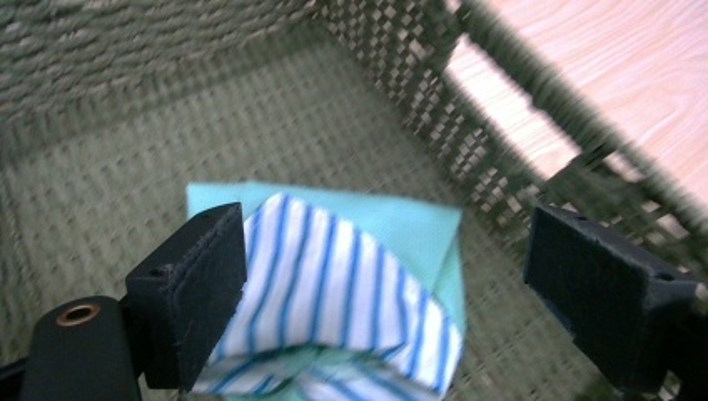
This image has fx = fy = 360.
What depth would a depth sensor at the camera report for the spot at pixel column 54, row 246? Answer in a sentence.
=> The distance between the lens and the spot at pixel column 54, row 246 is 21.5 cm.
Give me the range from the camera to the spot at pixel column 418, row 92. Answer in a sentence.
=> The spot at pixel column 418, row 92 has a depth from the camera of 23.4 cm.
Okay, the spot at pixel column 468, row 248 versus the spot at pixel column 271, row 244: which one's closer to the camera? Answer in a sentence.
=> Weighing the spot at pixel column 468, row 248 against the spot at pixel column 271, row 244 for camera distance, the nearer is the spot at pixel column 271, row 244.
